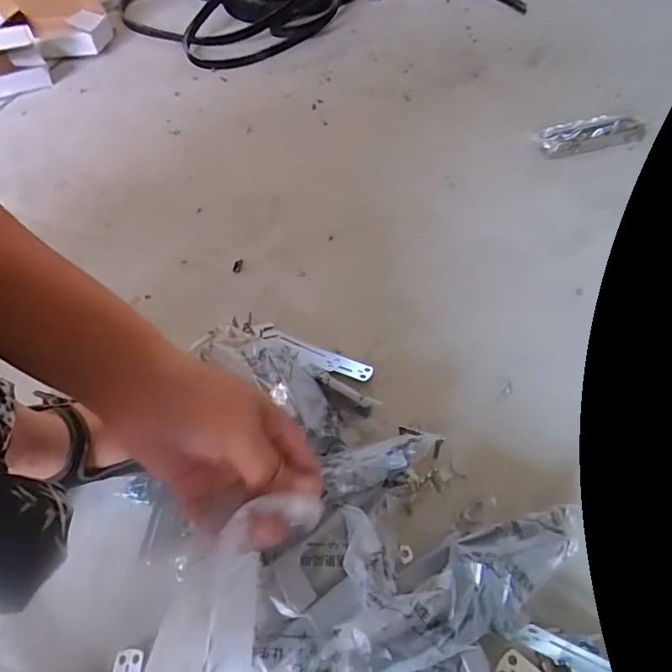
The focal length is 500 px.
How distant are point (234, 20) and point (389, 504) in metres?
1.080

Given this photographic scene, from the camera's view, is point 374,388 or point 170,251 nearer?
point 374,388

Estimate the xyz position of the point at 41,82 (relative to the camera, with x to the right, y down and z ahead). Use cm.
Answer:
(-54.3, -46.6, 92.5)

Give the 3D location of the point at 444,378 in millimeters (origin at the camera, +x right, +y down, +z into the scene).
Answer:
(113, 44, 523)

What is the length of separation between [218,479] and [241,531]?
50 mm

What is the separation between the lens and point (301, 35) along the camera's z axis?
3.312ft

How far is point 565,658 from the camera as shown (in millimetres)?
356

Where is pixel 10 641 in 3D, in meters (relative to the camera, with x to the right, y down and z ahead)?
(-0.254, 0.238, 0.391)

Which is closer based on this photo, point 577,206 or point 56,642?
point 56,642

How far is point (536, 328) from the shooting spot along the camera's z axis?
0.568 metres

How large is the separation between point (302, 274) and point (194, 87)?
53.5 centimetres

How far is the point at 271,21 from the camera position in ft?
3.395

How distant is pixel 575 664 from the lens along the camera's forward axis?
35.6 cm

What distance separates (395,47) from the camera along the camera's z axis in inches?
38.11

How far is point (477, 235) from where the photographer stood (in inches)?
25.84

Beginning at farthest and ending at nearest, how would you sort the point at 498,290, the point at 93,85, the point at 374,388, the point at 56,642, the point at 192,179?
the point at 93,85 → the point at 192,179 → the point at 498,290 → the point at 374,388 → the point at 56,642

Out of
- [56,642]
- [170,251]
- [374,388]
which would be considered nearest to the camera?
[56,642]

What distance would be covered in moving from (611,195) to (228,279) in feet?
1.722

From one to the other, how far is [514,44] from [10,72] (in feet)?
3.115

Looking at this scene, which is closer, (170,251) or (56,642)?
(56,642)

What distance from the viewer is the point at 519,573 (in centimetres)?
36.3

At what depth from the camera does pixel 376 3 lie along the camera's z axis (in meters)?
1.121

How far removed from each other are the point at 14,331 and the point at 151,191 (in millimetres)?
536
